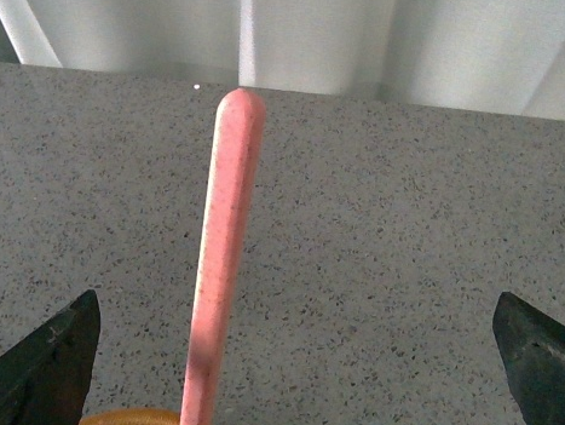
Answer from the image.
Q1. Need to know the nearer one: the spot at pixel x=47, y=108 or the spot at pixel x=130, y=380. Tell me briefly.
A1. It's the spot at pixel x=130, y=380.

Q2. Need to know the nearer one: the spot at pixel x=194, y=27 or the spot at pixel x=563, y=306. Tell me briefly.
A2. It's the spot at pixel x=563, y=306.

Q3. Need to know the nearer one: the spot at pixel x=342, y=321 or the spot at pixel x=47, y=190. Tell me briefly.
A3. It's the spot at pixel x=342, y=321.

